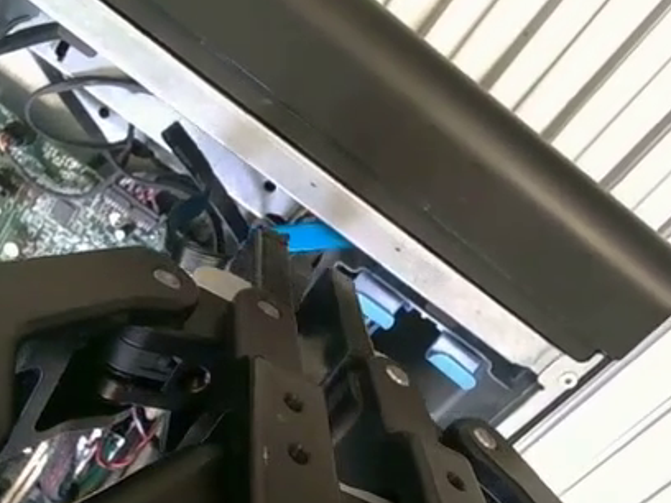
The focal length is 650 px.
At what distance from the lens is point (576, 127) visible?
1.047ft

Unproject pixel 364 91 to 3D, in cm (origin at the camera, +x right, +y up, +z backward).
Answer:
(0.7, 3.8, -16.1)

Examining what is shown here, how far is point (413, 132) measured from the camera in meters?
0.164

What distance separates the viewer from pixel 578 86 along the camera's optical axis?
312 mm

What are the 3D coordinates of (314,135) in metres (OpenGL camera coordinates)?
(-0.005, 0.029, -0.165)

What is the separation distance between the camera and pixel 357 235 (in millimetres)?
174

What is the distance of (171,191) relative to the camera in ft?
1.058

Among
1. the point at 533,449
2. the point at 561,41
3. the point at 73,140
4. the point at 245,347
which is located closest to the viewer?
the point at 245,347

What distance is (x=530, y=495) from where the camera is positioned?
0.353 ft

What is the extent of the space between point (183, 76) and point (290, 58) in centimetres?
2.7

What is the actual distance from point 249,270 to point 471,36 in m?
0.208

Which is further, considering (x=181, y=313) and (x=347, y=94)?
(x=347, y=94)

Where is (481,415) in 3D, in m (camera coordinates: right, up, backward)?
(0.046, -0.052, -0.206)

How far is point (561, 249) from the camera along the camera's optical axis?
17.2 centimetres

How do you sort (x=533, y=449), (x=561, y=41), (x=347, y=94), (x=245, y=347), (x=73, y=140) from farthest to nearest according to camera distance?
(x=533, y=449) > (x=73, y=140) > (x=561, y=41) > (x=347, y=94) > (x=245, y=347)

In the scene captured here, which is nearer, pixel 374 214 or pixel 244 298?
pixel 244 298

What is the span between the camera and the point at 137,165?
32.2cm

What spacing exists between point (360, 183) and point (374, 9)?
0.138 ft

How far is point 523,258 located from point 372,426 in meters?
0.080

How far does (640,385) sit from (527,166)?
24.9 centimetres

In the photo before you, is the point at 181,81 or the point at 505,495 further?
the point at 181,81

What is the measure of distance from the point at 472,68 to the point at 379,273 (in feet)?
0.511

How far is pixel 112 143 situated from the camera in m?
0.323
